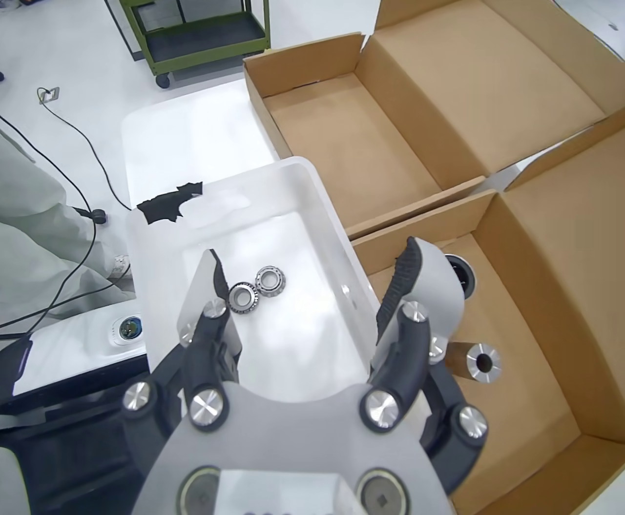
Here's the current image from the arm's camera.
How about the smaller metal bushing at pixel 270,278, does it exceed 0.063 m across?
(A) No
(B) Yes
A
